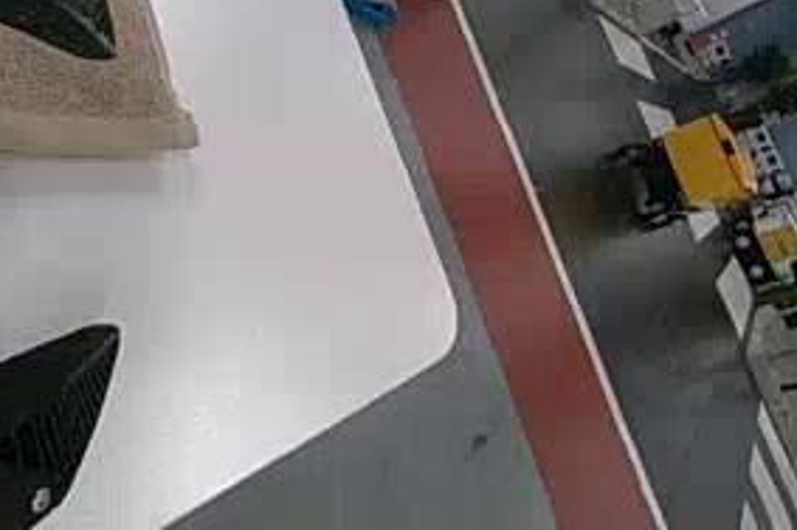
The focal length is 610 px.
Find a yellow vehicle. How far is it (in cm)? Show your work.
Pixel: (691, 170)
Endpoints: (669, 133), (697, 209)
Size in pixels = √((697 − 669)² + (209 − 133)²) = 81 px
True size ≈ 55.0 cm
Distance = focal length × true size / size in pixels = 610 × 55.0 / 81 = 414.2 cm
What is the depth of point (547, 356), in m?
2.400
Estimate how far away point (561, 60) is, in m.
4.399
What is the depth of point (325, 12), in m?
0.423
